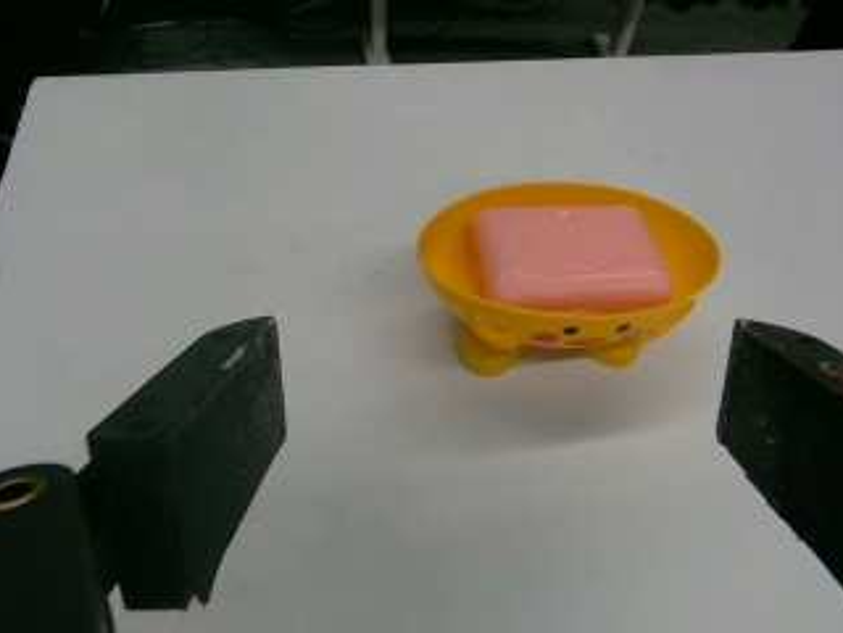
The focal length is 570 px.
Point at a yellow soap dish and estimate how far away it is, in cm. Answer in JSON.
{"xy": [491, 323], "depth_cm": 21.7}
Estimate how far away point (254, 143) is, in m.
0.335
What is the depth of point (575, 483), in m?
0.231
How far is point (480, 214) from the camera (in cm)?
24.3
